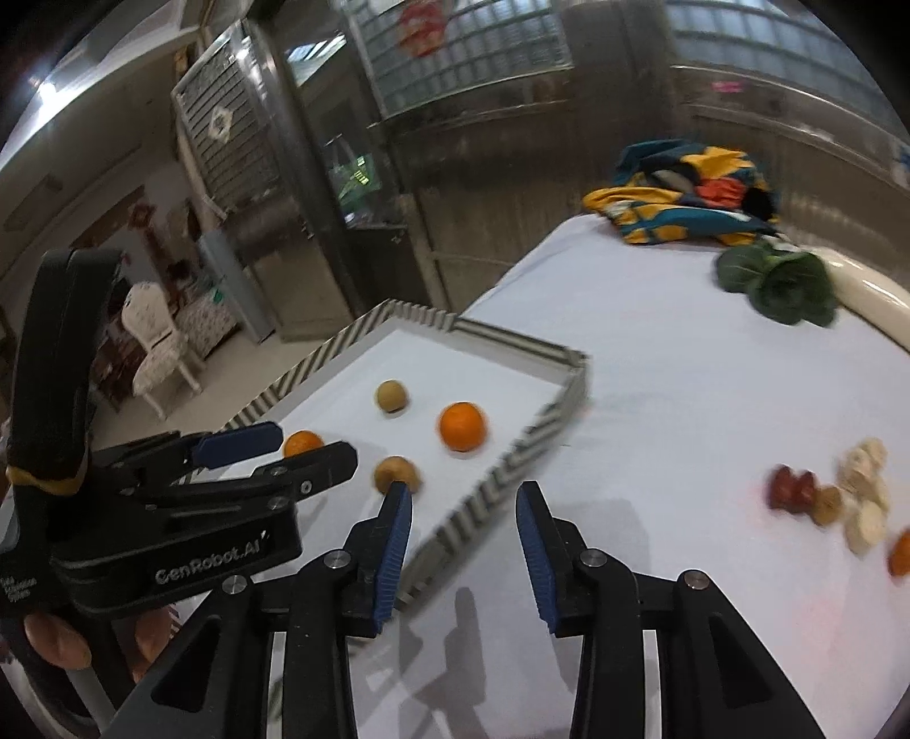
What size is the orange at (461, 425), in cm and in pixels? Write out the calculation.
Actual size ≈ 3.1 cm
Edges: (452, 404), (472, 449)
Apparent size = √((472 − 452)² + (449 − 404)²) = 49 px
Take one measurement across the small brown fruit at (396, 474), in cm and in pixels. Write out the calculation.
Actual size ≈ 2.7 cm
Edges: (373, 475), (418, 474)
Apparent size = √((418 − 373)² + (475 − 474)²) = 45 px
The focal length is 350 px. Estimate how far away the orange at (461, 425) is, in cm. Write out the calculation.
Distance = focal length × actual size / apparent size = 350 × 3.1 / 49 = 22.1 cm
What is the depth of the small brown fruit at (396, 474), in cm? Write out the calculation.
Distance = focal length × actual size / apparent size = 350 × 2.7 / 45 = 21.0 cm
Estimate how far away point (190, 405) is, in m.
2.153
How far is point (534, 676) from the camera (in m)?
0.126
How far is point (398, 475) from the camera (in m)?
0.202
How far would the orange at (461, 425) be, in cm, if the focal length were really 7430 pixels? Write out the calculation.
Distance = focal length × actual size / apparent size = 7430 × 3.1 / 49 = 470.1 cm
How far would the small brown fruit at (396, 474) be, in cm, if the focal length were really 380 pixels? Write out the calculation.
Distance = focal length × actual size / apparent size = 380 × 2.7 / 45 = 22.8 cm
